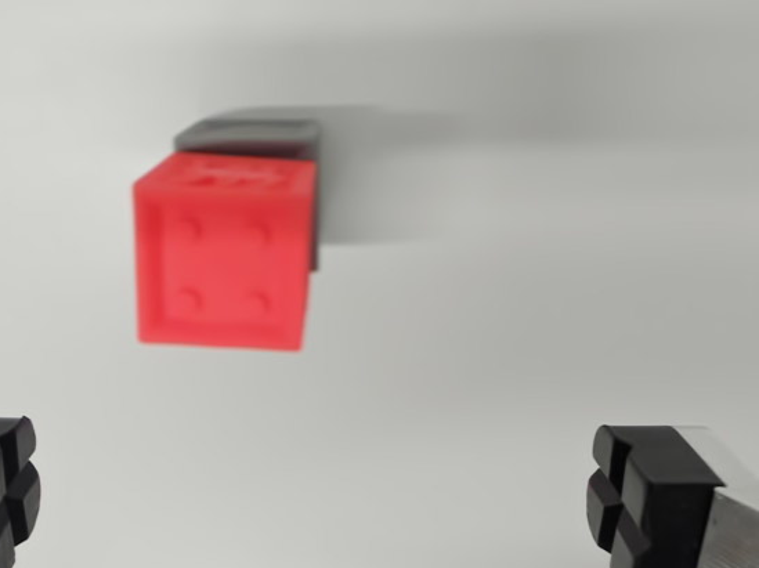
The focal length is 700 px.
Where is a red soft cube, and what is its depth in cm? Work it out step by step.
Location: (223, 221)
Opposite edges: (137, 245), (310, 255)
Span in pixels = √((310 − 137)² + (255 − 245)²) = 173 px
Real span ≈ 5.5 cm
Depth = focal length × real span ÷ span in pixels = 700 × 5.5 ÷ 173 = 22.3 cm
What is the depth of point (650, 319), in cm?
33.7
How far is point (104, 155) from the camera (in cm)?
31.8
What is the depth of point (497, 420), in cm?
35.4
